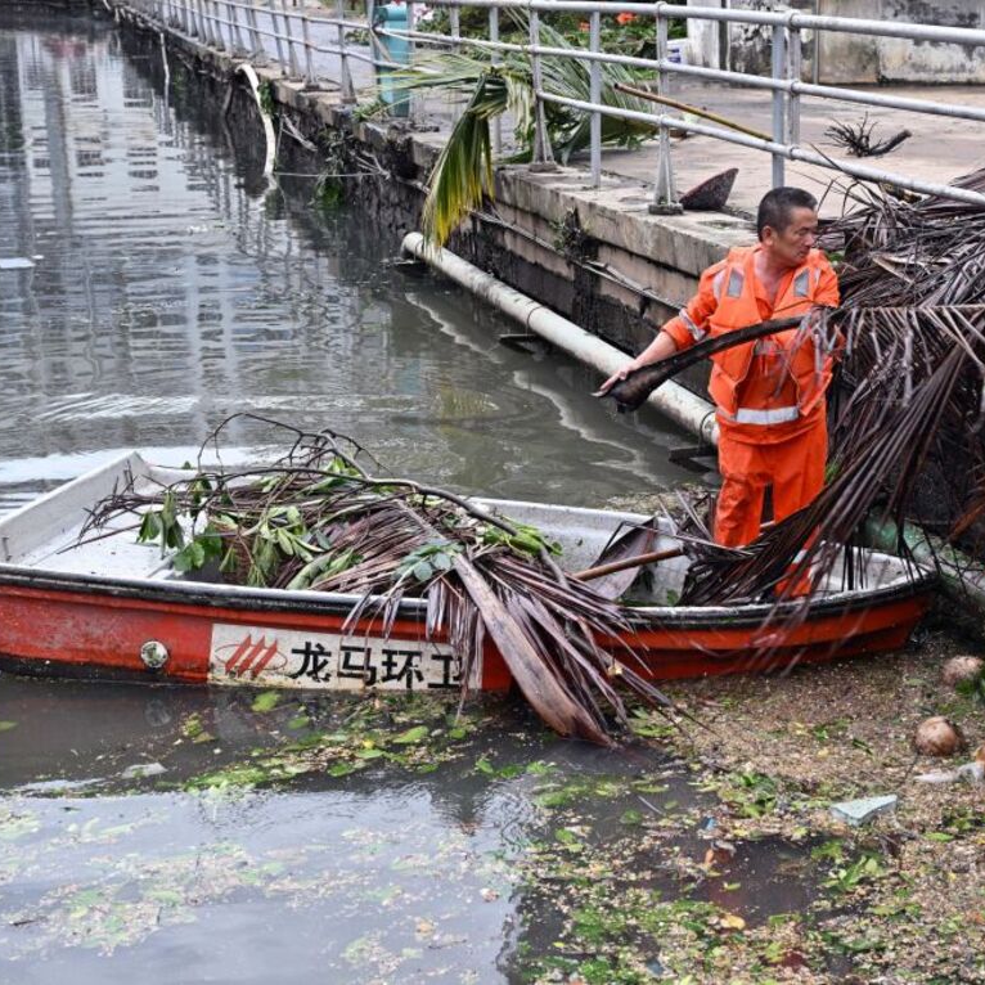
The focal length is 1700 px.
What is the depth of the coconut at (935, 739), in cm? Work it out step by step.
Opposite edges: (912, 740), (964, 740)
Actual span ≈ 16.3 cm
Span in the image = 964 − 912 = 52 px
Distance = focal length × actual span ÷ span in the image = 1700 × 16.3 ÷ 52 = 532.9 cm
